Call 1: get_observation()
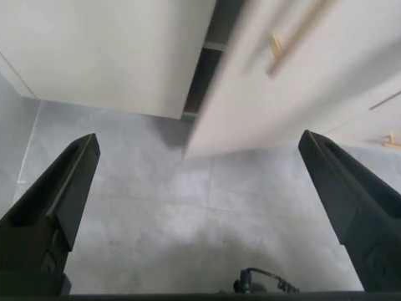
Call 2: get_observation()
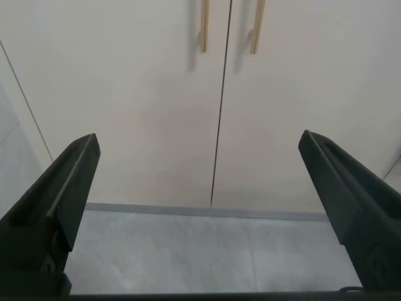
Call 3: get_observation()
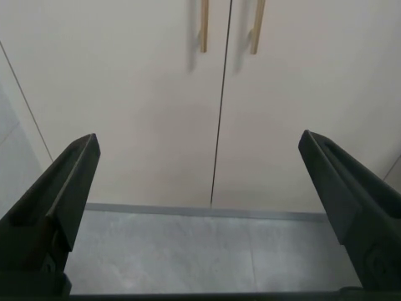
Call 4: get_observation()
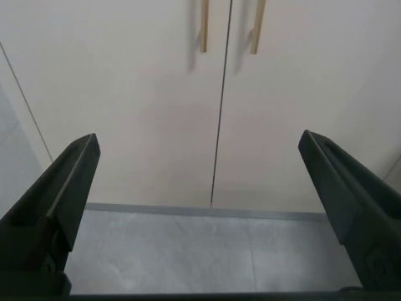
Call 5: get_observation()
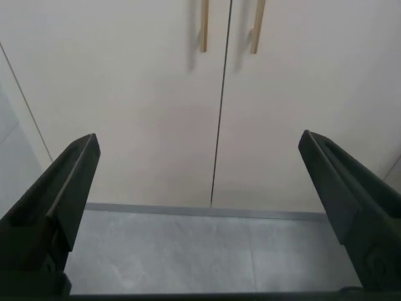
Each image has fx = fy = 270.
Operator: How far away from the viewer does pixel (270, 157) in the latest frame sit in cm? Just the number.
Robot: 59.7
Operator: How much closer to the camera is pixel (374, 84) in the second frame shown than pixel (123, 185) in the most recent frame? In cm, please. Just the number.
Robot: 18.9
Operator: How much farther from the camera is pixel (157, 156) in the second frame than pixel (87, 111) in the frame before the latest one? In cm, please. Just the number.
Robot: 8.1
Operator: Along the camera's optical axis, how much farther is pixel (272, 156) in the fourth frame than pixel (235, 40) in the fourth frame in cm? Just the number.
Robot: 16.7
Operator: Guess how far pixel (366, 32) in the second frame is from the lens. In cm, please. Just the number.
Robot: 42.1
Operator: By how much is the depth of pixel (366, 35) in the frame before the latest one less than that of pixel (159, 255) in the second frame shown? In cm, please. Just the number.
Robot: 32.3
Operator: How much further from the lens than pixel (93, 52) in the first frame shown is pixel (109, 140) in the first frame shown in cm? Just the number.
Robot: 33.7
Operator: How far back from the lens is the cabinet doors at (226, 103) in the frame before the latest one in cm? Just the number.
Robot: 50.8
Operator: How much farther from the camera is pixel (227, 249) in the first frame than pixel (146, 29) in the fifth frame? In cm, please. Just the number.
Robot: 37.4
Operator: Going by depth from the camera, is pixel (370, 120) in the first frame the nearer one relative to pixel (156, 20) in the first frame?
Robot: no
